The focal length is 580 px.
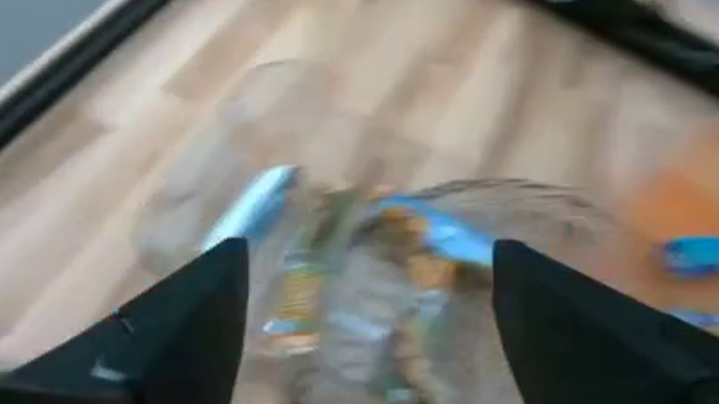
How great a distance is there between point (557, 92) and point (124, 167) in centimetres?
41.4

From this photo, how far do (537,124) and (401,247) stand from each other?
208 mm

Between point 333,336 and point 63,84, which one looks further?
point 63,84

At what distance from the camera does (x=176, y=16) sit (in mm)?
502

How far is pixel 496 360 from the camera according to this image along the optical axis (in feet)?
1.376

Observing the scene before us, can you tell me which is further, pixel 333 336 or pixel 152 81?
pixel 152 81

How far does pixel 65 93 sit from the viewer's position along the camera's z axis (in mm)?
434

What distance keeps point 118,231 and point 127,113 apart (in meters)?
0.102

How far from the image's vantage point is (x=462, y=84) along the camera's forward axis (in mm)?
554

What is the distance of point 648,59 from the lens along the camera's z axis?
64.0 centimetres

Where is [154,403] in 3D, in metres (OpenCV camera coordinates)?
(-0.022, 0.022, 0.063)

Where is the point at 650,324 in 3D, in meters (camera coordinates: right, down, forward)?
(0.036, 0.015, 0.075)

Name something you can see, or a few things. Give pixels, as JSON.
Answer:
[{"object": "clear plastic box", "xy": [260, 176]}]

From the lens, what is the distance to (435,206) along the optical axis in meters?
0.472

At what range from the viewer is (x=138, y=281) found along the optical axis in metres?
0.382

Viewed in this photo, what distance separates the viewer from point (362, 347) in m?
0.398

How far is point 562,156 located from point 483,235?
0.430 feet

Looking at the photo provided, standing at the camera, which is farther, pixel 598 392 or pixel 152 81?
pixel 152 81
